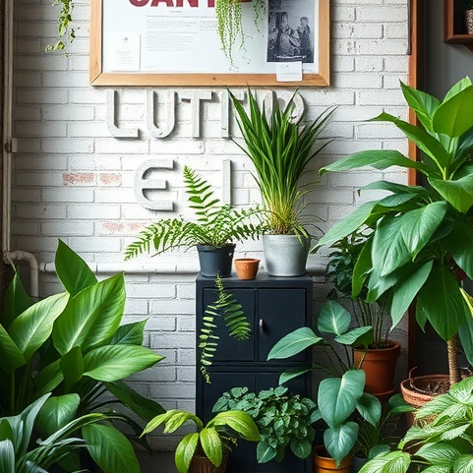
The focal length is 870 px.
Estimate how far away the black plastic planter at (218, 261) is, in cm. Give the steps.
Edges: (196, 247), (235, 247)
Real span ≈ 15.0 cm
Span in the image = 235 - 196 = 39 px
Depth = focal length × real span / span in the image = 870 × 15.0 / 39 = 334.6 cm
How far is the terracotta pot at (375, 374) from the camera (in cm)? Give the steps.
Edges: (388, 340), (388, 398)
Real span ≈ 22.9 cm
Span in the image = 398 - 340 = 58 px
Depth = focal length × real span / span in the image = 870 × 22.9 / 58 = 343.5 cm
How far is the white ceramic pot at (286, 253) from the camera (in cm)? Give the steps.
Edges: (263, 254), (308, 254)
Real span ≈ 18.0 cm
Span in the image = 308 - 263 = 45 px
Depth = focal length × real span / span in the image = 870 × 18.0 / 45 = 348.0 cm
